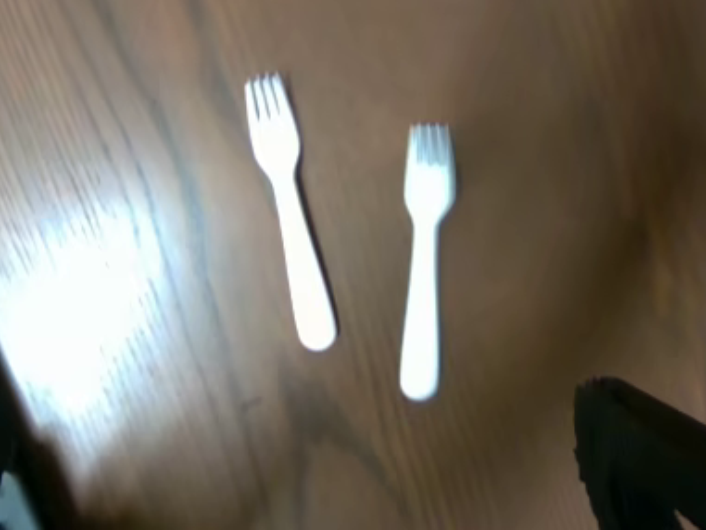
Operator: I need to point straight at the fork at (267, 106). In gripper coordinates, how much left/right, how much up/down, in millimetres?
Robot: 8 mm left, 37 mm down.
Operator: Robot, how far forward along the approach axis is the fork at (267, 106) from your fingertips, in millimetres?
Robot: Roughly 274 mm.
